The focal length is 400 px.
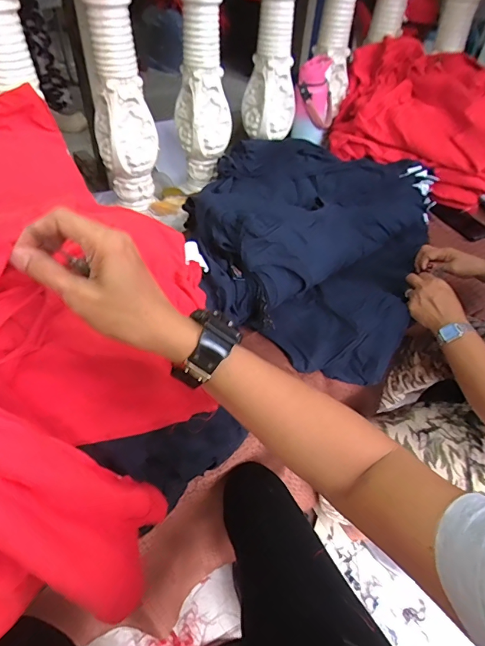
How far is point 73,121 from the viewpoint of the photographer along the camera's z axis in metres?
1.810

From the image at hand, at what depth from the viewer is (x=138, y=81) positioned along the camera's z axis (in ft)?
2.751

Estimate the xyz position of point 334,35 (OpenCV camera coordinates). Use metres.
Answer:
(0.244, -0.761, 1.062)

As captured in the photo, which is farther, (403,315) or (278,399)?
(403,315)

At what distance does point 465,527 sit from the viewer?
263mm

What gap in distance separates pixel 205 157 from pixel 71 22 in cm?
48.2

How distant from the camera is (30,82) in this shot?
0.736m

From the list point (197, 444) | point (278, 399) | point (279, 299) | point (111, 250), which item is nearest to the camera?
point (111, 250)

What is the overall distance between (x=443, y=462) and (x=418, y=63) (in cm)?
104.7

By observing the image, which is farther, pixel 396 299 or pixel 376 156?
pixel 376 156

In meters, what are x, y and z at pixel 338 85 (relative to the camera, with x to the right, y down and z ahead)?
(0.275, -0.680, 1.152)

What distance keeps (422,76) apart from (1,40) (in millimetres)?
1028

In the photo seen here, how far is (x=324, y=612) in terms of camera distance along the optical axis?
0.603 meters

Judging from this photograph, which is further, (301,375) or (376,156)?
(376,156)

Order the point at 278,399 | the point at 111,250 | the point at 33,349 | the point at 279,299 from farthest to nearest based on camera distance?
the point at 279,299
the point at 33,349
the point at 278,399
the point at 111,250

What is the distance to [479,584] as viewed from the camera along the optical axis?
23.8 cm

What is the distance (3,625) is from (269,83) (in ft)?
3.718

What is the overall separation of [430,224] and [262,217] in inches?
22.26

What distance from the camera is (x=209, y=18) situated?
0.848m

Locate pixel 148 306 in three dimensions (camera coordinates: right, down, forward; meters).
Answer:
(-0.072, -0.013, 0.307)

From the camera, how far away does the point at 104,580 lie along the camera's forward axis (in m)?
0.355

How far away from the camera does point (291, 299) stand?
73.1cm

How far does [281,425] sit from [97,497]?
171 millimetres
